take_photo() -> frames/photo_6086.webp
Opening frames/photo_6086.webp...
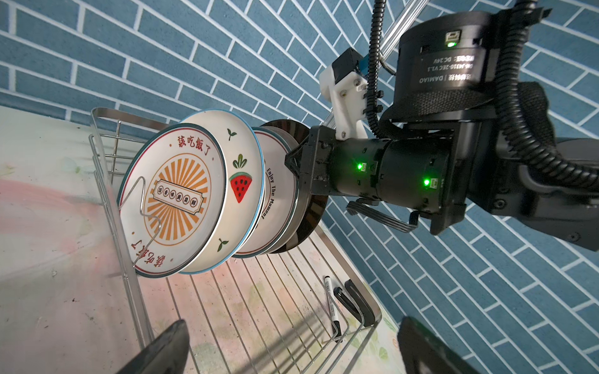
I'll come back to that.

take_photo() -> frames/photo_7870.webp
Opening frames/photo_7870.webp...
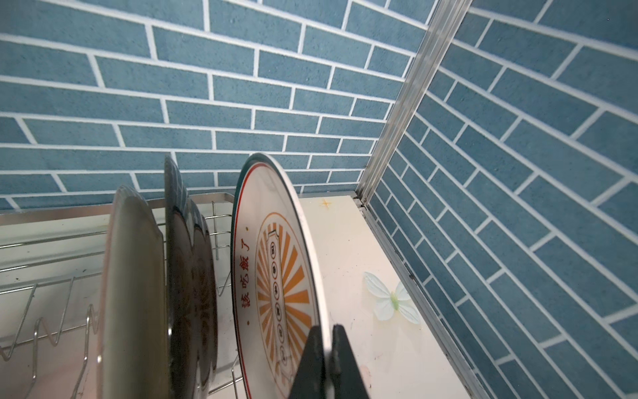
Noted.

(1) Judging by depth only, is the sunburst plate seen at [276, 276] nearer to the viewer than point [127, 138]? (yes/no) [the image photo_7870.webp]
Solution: Yes.
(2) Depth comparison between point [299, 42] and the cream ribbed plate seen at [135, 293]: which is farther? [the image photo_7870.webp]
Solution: Point [299, 42].
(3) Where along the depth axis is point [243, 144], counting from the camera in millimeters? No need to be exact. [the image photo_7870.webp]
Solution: ~411 mm.
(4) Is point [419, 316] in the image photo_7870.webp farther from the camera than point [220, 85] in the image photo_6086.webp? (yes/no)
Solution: No.
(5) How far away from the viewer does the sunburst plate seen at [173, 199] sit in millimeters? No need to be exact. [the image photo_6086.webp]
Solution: ~272 mm.
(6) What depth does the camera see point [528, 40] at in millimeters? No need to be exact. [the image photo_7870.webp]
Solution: ~305 mm.
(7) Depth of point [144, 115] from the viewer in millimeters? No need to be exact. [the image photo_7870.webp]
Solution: ~326 mm.
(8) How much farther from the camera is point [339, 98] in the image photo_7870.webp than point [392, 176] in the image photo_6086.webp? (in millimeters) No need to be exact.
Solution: 238 mm.
